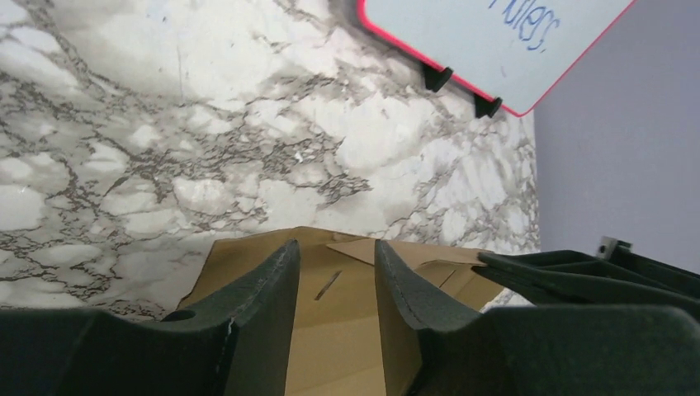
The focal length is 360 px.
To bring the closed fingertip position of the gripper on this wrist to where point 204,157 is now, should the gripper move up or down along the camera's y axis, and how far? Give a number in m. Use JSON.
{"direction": "up", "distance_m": 0.048}

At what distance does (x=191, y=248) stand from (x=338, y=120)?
16.8cm

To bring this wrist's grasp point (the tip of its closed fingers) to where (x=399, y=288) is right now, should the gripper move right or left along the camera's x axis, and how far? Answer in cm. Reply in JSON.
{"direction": "right", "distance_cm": 1.9}

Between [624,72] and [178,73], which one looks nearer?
[178,73]

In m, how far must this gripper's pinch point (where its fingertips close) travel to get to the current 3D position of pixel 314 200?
0.149

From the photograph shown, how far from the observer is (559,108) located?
761mm

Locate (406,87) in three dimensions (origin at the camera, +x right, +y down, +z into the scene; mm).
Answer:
(60, -130, 404)

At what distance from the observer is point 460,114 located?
500mm

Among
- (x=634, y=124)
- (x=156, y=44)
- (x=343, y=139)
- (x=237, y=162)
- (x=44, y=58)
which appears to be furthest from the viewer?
(x=634, y=124)

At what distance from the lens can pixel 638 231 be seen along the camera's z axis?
0.668 meters

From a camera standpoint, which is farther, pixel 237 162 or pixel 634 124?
pixel 634 124

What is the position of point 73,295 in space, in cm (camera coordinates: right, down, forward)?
(-13.9, 4.6, 17.5)

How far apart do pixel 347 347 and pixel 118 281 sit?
0.603 ft

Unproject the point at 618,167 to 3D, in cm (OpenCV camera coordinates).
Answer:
(51.7, -6.7, 69.0)

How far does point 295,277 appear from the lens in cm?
12.7

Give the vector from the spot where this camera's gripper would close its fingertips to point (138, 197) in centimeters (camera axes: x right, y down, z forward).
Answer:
(-11.3, -2.1, 5.0)

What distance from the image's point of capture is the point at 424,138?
0.427 meters

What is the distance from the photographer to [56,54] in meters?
0.175

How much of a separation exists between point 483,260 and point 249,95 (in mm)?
202

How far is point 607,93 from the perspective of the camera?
703 millimetres

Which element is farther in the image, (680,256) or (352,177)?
(680,256)

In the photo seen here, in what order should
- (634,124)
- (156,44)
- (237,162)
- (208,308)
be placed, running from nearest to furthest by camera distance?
(208,308) → (156,44) → (237,162) → (634,124)

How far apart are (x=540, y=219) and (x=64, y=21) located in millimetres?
832

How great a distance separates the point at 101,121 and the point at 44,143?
0.089 feet

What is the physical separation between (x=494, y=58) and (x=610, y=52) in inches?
16.88

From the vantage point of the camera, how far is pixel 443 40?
38.2cm

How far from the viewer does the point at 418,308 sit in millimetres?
77
